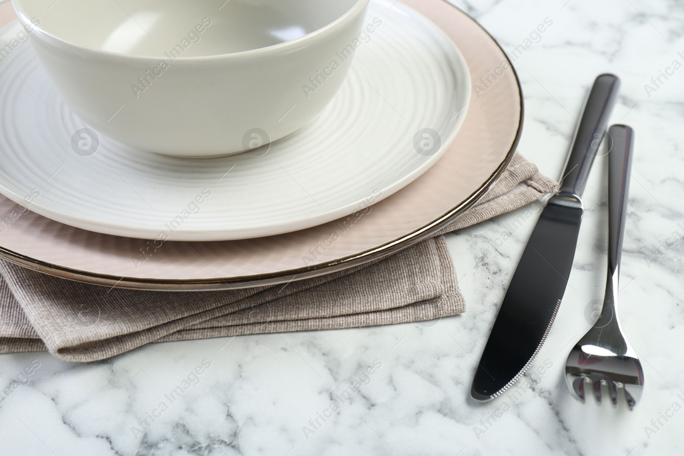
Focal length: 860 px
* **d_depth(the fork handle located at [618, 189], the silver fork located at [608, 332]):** 8.6 centimetres
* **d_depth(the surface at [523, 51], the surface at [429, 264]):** 20.8 centimetres
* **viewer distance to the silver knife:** 44.3 centimetres
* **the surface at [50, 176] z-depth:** 42.5 centimetres
